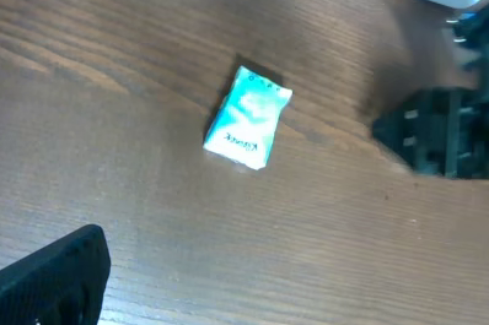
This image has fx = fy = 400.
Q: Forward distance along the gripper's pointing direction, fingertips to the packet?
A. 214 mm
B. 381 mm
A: A
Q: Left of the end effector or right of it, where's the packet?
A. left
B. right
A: A
